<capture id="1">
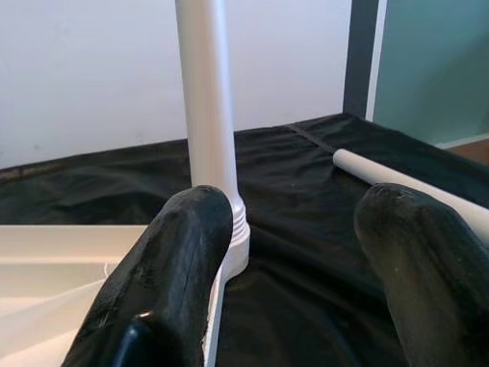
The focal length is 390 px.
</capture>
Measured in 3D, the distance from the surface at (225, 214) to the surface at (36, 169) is 55.9 centimeters.
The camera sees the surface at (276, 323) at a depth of 29.6 centimeters.
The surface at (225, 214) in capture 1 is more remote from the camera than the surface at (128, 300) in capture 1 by 3.5 centimeters.
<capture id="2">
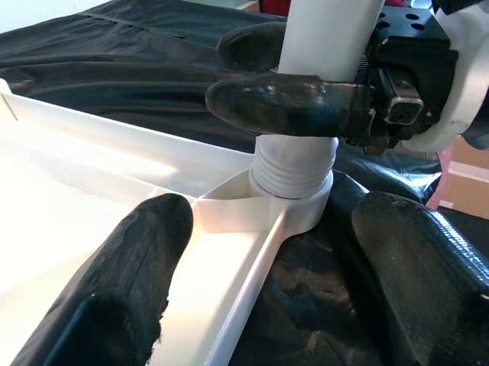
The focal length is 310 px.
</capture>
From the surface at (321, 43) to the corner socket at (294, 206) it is 9.8 centimeters.
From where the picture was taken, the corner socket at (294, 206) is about 19.2 centimeters away.
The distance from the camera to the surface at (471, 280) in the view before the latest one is 5.9 centimeters.
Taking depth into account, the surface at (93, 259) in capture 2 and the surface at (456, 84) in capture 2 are 13.7 centimeters apart.
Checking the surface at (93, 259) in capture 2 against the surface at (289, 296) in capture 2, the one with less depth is the surface at (93, 259) in capture 2.
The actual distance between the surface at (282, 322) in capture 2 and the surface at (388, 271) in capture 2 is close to 10.7 centimeters.
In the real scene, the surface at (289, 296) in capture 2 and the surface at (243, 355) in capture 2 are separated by 4.1 centimeters, point to point.
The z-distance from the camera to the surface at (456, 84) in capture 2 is 11.9 centimeters.
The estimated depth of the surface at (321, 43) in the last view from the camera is 12.5 centimeters.
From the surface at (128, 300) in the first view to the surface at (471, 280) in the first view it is 5.4 centimeters.
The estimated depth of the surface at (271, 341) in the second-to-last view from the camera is 28.0 centimeters.
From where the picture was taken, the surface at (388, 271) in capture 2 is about 8.2 centimeters away.
